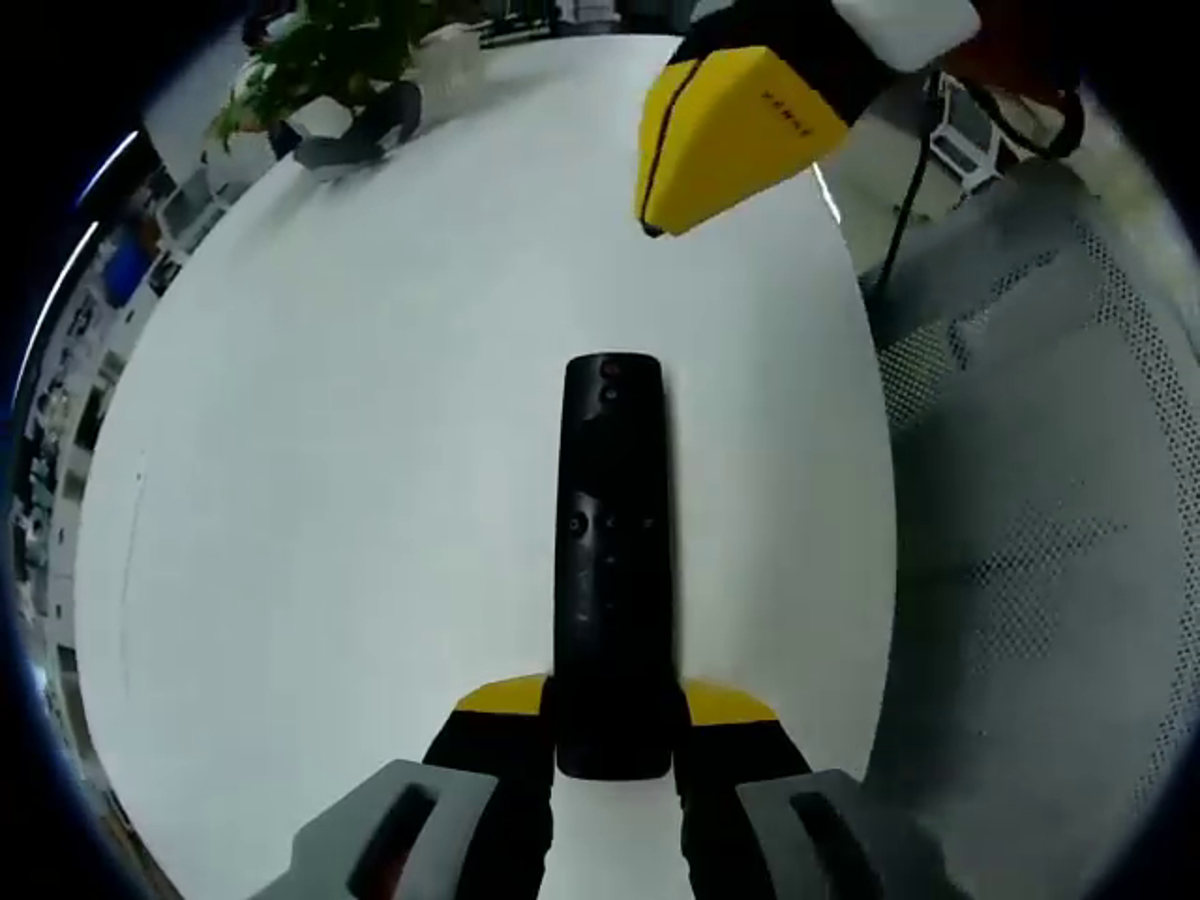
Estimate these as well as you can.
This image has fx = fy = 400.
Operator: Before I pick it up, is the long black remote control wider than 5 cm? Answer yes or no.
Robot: No
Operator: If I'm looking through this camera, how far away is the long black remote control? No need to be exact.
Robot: I'd estimate 11 cm.
